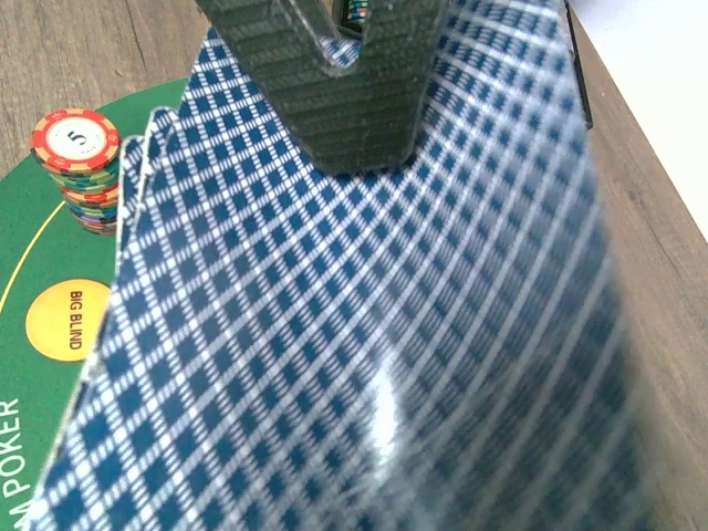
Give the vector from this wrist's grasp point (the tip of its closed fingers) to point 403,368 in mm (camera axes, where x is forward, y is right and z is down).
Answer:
(-38, 5, -21)

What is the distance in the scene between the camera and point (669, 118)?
1.760 feet

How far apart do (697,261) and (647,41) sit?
284mm

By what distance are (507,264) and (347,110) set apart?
0.100 ft

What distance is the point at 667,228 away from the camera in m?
0.50

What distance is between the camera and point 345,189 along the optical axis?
0.222 feet

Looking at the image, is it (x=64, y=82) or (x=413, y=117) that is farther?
(x=64, y=82)

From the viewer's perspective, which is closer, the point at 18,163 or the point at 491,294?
the point at 491,294

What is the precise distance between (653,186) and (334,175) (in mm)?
596

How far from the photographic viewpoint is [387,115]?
0.06 m

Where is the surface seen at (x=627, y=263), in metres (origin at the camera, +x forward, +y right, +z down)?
(0.455, 0.293, -0.002)

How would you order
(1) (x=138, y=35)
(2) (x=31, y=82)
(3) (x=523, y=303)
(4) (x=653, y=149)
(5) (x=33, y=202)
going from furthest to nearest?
(4) (x=653, y=149) > (1) (x=138, y=35) > (2) (x=31, y=82) > (5) (x=33, y=202) > (3) (x=523, y=303)

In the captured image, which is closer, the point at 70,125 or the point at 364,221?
the point at 364,221

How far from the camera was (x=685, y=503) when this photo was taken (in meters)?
0.37

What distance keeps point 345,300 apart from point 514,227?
25mm

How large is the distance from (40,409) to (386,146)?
10.19 inches

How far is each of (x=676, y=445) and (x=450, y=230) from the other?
18.18 inches

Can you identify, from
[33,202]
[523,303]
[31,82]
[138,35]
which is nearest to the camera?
[523,303]

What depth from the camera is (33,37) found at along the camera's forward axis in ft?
1.01

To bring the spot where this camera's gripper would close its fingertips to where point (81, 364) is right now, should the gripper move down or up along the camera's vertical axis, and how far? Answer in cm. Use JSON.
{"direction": "down", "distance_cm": 2.2}

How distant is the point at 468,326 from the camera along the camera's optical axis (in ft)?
0.18

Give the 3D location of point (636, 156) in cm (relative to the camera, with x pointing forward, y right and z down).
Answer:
(53.6, 35.8, -13.7)

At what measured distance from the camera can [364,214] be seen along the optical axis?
0.07 m

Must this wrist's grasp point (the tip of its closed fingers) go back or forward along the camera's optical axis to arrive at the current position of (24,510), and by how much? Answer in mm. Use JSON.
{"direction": "forward", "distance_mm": 119}

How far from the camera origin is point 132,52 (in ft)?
1.09

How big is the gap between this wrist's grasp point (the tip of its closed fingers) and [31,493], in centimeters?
22.0

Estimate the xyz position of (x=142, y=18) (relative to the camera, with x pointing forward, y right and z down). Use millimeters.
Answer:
(347, -171, -201)
